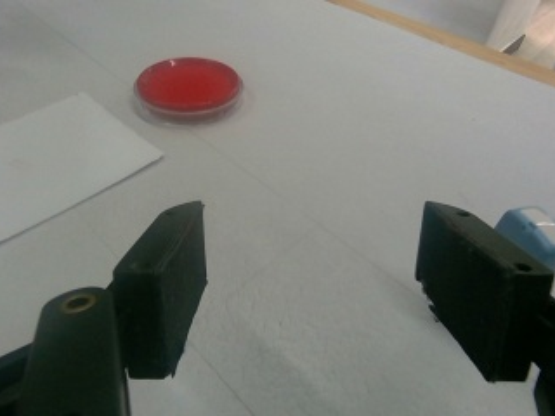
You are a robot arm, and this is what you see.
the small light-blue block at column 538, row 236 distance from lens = 13.1 centimeters.
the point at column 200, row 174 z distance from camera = 23.2 centimeters.
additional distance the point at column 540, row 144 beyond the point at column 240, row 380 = 13.2 centimeters.
